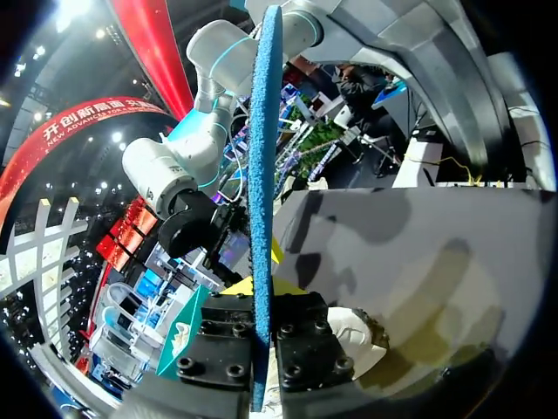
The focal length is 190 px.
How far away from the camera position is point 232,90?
30.6 cm

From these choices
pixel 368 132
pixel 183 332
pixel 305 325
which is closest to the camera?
pixel 305 325

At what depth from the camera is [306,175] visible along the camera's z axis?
2306 mm

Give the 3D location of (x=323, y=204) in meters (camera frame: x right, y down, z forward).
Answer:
(0.172, -0.015, 0.619)

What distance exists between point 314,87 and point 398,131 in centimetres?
478.1

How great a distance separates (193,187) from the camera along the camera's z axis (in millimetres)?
300

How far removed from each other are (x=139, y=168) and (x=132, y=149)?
0.067m

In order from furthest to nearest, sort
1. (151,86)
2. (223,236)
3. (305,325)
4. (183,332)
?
(151,86) → (183,332) → (223,236) → (305,325)

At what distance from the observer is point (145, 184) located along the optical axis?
26.4 cm

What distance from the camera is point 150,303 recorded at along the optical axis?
4.079 m

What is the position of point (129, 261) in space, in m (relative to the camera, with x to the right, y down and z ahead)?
(-5.126, 1.876, 4.940)

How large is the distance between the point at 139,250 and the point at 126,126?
13.743 feet

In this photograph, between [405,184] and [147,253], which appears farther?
[147,253]

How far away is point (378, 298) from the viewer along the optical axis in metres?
0.232

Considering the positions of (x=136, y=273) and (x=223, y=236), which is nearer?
(x=223, y=236)

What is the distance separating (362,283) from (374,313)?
2.78 inches

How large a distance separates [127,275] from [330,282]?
23.534ft

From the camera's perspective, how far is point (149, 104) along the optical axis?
141.23 inches

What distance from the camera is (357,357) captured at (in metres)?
0.147

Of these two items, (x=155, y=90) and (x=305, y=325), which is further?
(x=155, y=90)

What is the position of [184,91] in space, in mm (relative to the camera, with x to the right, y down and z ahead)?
(-2406, -3203, 3857)

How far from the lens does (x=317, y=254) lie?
18.05 inches

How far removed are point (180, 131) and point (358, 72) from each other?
6.699 feet
